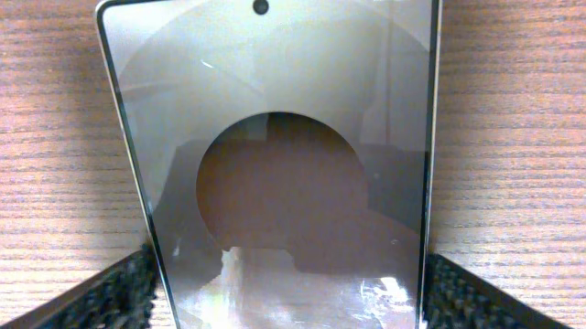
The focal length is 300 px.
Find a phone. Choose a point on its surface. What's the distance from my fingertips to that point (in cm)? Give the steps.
Where the fingertips would meet: at (292, 269), depth ≈ 9.5 cm
Phone: at (273, 90), depth ≈ 7.1 cm
Forward = object depth - fingertip depth = 7.1 - 9.5 = -2.4 cm
Right of the fingertips ≈ -0.4 cm
Down from the fingertips ≈ -5.1 cm
Distance = √(forward² + right² + down²) = √((-2.4)² + (-0.4)² + (-5.1)²) = 5.7 cm
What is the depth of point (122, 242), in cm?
9.6
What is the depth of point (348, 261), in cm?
8.5
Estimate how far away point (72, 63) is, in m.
0.080
